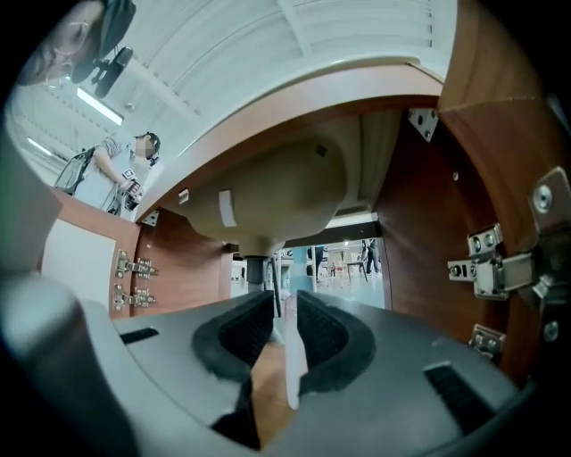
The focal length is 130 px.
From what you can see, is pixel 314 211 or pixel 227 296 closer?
pixel 314 211

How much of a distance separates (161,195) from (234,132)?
0.14 meters

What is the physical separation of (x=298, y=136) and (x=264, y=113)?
70mm

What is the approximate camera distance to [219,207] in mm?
214

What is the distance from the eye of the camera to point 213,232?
10.23 inches

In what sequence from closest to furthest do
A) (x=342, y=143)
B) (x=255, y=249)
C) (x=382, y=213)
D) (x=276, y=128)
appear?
(x=276, y=128)
(x=342, y=143)
(x=255, y=249)
(x=382, y=213)

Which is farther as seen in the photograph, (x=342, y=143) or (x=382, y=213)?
(x=382, y=213)

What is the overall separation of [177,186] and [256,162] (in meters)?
0.10

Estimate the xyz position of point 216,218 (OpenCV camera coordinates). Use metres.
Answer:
(-0.122, -0.015, 0.227)

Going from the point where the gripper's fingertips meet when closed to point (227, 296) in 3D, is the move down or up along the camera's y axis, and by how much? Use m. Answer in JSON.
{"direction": "down", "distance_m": 0.226}

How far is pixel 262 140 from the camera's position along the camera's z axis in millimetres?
90

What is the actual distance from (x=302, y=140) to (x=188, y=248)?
1.447ft

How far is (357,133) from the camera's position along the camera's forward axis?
147 mm

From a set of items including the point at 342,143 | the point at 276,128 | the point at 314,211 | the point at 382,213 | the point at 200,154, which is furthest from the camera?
the point at 382,213

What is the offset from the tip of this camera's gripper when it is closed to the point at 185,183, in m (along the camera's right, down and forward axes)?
(-0.104, -0.102, 0.021)

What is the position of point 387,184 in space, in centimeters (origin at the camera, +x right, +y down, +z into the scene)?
(20.1, -8.3, 22.0)

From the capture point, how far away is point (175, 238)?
343 millimetres

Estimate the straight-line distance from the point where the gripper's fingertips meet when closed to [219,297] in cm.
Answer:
46.9

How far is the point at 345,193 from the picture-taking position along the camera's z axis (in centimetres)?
25.8

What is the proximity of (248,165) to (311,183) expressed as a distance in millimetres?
93

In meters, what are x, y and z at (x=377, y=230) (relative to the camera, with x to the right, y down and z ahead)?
(0.262, 0.011, 0.335)

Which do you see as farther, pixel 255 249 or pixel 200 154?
pixel 255 249

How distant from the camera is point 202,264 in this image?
1.378ft

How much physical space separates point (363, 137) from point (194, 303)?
1.912ft

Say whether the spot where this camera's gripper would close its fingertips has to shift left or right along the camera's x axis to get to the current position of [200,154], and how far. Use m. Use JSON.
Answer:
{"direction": "left", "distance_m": 0.083}

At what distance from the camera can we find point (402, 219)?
0.595ft

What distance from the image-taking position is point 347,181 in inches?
9.35
